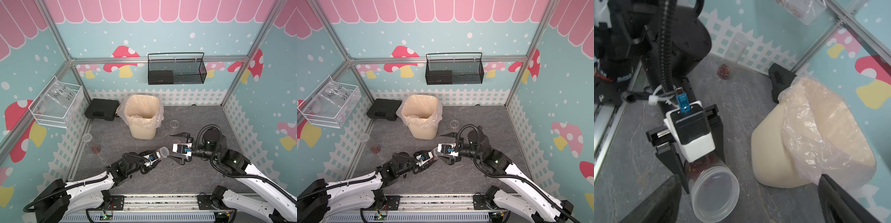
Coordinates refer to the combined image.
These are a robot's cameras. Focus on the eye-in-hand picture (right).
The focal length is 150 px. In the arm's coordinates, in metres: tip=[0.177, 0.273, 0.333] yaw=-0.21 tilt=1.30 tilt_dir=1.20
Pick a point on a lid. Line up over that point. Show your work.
Lid: pixel (715, 195)
Where the gripper would land: (699, 217)
Gap right in the image ~ 0.011 m
Gap up in the image ~ 0.019 m
Image right, in the arm's axes = (cos(yaw), sin(yaw)) = (cos(-0.21), sin(-0.21)) = (0.978, -0.208)
Image up, in the arm's axes = (-sin(yaw), cos(yaw)) = (0.208, 0.978)
Move = gap right * image right + gap up * image up = 0.011 * (0.978, -0.208) + 0.019 * (0.208, 0.978) = (0.015, 0.016) m
Goal = tip + move = (0.177, 0.273) + (0.015, 0.016) = (0.192, 0.289) m
Distance to move = sqrt(0.015**2 + 0.016**2) = 0.022 m
Lined up already (within 0.02 m)? 0.022 >= 0.02, so no
